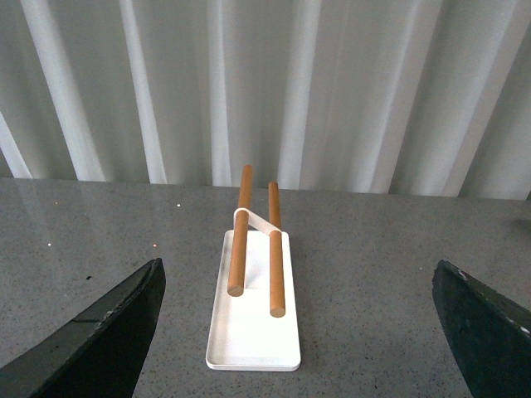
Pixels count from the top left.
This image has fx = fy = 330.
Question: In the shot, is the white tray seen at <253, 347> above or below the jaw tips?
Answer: below

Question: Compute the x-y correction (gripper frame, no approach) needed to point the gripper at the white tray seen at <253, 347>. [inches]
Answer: left 0.9 inches; down 10.5 inches

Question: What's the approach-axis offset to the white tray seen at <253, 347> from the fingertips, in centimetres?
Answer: about 17.0 centimetres

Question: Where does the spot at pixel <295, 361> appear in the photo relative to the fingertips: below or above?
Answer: below

